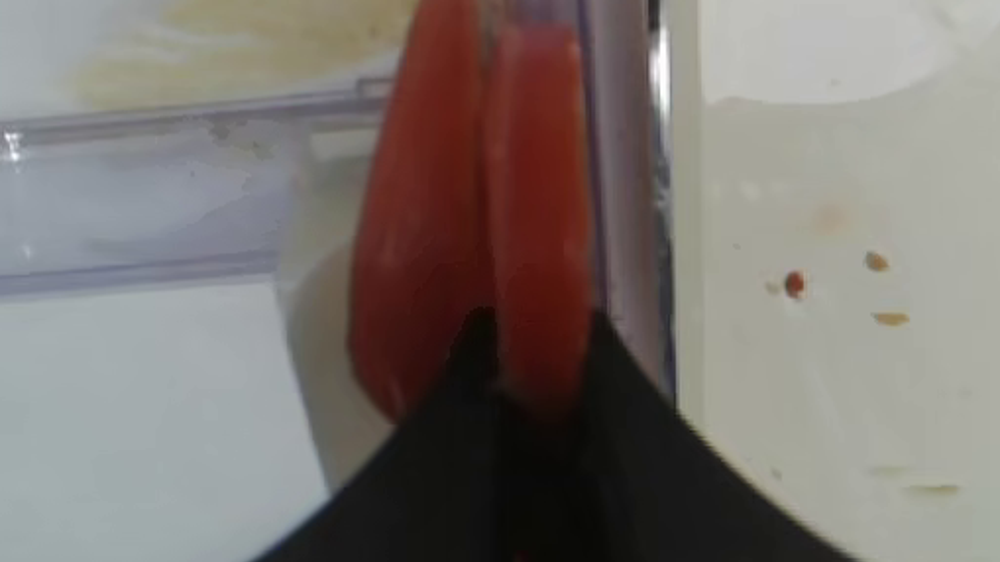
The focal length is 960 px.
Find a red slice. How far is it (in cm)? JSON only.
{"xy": [535, 101], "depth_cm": 9.7}
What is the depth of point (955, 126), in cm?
16.5
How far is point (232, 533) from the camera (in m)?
0.214
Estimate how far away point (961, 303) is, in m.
0.182
